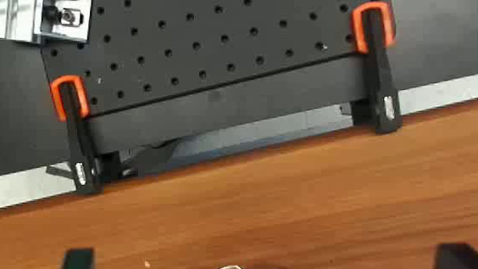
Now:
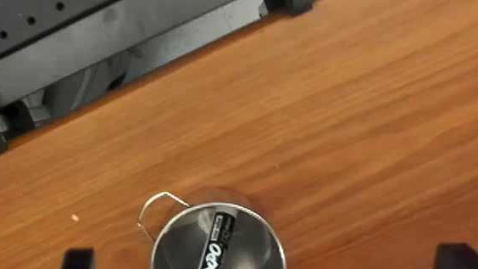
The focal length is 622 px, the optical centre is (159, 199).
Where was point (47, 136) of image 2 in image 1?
[139, 188]
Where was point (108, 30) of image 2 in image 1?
[210, 109]
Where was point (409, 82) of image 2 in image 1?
[469, 214]
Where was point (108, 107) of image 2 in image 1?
[197, 176]
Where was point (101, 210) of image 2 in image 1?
[171, 262]
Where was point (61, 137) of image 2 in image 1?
[151, 193]
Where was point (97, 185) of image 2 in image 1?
[173, 241]
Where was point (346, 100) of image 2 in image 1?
[409, 216]
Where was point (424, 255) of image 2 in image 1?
out of view
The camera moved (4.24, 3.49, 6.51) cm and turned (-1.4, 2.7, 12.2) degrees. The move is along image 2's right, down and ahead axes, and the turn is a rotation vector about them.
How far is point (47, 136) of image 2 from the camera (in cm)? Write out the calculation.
In image 1: (139, 188)
Lens distortion: small
With the camera's turn undone = (139, 188) rotated by (1.4, -2.7, -12.2) degrees = (106, 180)
Parallax in x = 106 - 47 = 59 px
Pixels from centre = 106 - 159 = -53 px
Depth = (focal length * move right - pixels from centre * move ahead) / parallax = (622 * 4.24 - (-53) * 6.51) / 59 = (2637.28 - (-345.03)) / 59 = 2982.31 / 59 = 50.5 cm
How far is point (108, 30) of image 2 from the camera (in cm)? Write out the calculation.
In image 1: (210, 109)
Lens distortion: small
With the camera's turn undone = (210, 109) rotated by (1.4, -2.7, -12.2) degrees = (159, 88)
Parallax in y = 88 - 30 = 58 px
Pixels from centre = 88 - 199 = -111 px
Depth = (focal length * move down - pixels from centre * move ahead) / parallax = (622 * 3.49 - (-111) * 6.51) / 58 = (2170.78 - (-722.61)) / 58 = 2893.39 / 58 = 49.9 cm
